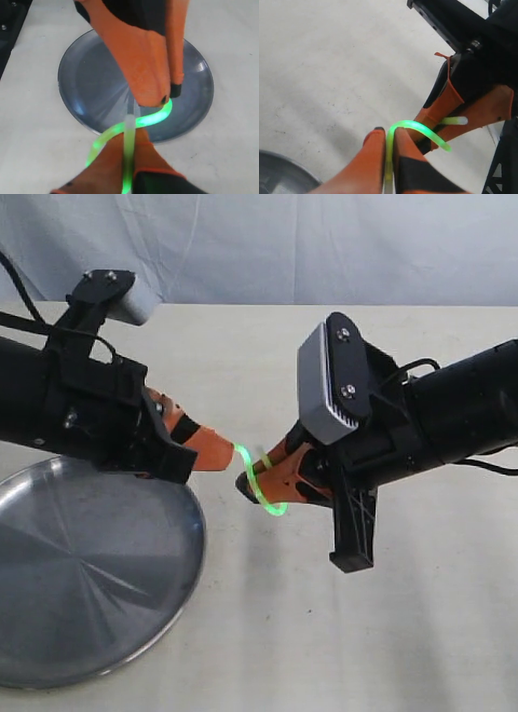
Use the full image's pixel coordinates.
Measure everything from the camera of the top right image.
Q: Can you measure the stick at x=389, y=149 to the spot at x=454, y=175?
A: 29.0 cm
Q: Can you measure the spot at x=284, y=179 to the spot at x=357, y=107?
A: 13.6 cm
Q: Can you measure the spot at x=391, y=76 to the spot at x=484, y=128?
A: 23.0 cm
